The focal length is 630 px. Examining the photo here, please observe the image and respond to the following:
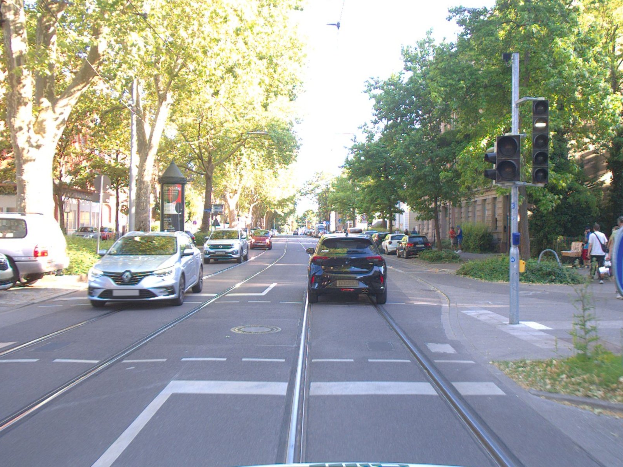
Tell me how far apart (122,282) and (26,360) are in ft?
16.5

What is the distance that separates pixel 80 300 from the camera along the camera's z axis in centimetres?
1401

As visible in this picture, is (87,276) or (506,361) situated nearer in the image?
(506,361)

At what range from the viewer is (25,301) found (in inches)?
547

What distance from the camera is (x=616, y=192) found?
3156cm

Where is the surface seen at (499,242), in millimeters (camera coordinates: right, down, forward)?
(12265, 534, 40639)

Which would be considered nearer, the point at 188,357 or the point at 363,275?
the point at 188,357

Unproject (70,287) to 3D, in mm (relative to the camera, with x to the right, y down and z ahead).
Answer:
(-6401, 1364, 16898)

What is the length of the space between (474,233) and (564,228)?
29.3 ft

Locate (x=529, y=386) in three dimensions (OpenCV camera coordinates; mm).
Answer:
(2190, 1460, 6261)

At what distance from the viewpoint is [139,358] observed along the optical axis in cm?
748

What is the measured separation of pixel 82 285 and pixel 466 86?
13851 millimetres

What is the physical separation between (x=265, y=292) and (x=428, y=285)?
5466 millimetres

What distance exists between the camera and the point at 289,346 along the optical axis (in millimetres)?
8229

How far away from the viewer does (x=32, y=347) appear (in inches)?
325

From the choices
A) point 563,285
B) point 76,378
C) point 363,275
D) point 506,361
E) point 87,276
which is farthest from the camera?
point 87,276

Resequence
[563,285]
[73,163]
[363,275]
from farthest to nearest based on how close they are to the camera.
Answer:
[73,163] > [563,285] > [363,275]

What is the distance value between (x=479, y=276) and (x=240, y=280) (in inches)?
323

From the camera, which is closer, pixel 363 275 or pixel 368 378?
pixel 368 378

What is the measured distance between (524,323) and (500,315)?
946mm

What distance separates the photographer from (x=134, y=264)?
12545 mm

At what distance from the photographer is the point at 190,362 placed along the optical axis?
7302mm

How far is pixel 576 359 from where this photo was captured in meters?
6.69
